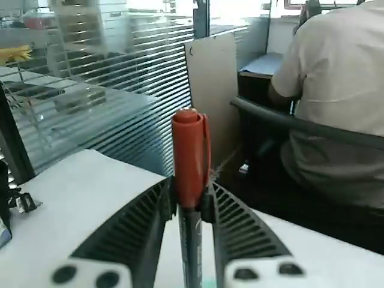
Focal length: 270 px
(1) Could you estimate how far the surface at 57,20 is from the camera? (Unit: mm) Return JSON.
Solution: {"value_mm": 651}
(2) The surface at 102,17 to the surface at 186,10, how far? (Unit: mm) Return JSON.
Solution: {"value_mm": 401}
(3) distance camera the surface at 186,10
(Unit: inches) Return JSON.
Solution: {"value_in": 41.3}
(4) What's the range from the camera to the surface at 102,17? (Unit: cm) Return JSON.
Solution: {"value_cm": 75.6}
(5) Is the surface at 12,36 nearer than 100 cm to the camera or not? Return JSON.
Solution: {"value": true}
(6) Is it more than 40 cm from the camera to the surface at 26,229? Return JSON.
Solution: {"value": true}
